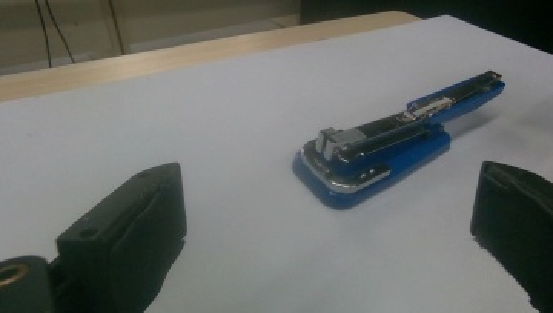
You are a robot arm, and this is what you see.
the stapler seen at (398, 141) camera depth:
24.0 centimeters
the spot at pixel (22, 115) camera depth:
27.4 centimeters
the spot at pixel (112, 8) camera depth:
127.5 centimeters
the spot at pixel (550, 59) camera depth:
43.4 centimeters
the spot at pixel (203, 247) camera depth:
19.2 centimeters
